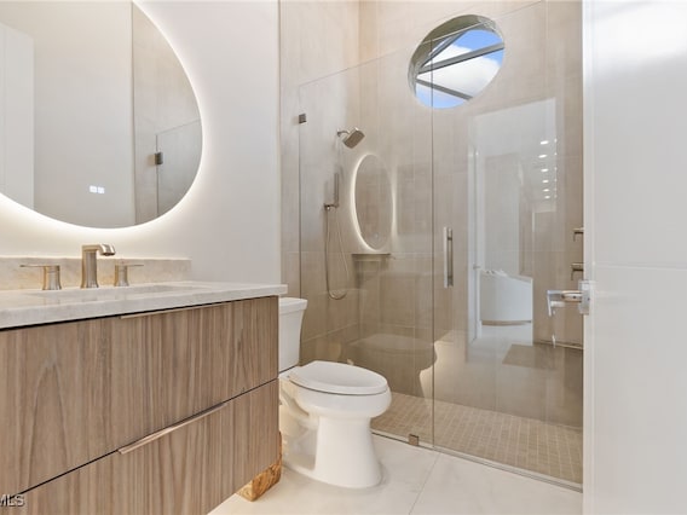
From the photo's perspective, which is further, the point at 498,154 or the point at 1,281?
the point at 498,154

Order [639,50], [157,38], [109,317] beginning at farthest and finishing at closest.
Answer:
[157,38]
[109,317]
[639,50]

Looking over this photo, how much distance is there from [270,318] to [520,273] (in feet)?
4.94

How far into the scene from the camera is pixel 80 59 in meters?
1.29

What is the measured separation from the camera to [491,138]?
2.17 m

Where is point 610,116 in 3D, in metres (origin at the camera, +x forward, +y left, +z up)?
(0.54, -0.37, 0.20)

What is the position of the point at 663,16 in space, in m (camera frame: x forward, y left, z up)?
(0.32, -0.26, 0.20)

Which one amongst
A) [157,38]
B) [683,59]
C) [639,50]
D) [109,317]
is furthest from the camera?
[157,38]

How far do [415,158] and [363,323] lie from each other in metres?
1.07

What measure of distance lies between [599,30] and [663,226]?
50 cm

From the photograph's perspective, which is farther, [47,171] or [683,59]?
[47,171]

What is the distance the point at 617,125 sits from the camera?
491 mm

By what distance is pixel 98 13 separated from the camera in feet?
4.42

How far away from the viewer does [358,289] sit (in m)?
2.42

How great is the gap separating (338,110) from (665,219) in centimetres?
238

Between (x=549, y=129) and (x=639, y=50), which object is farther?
(x=549, y=129)

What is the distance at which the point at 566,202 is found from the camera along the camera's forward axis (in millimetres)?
2052

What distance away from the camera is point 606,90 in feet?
1.86

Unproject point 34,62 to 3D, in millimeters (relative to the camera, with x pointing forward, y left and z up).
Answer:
(1166, 997, 630)

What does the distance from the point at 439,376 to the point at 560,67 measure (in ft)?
6.08

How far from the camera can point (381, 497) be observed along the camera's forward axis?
4.99 ft

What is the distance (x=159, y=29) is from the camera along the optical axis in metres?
1.53

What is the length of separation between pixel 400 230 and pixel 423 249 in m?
0.18
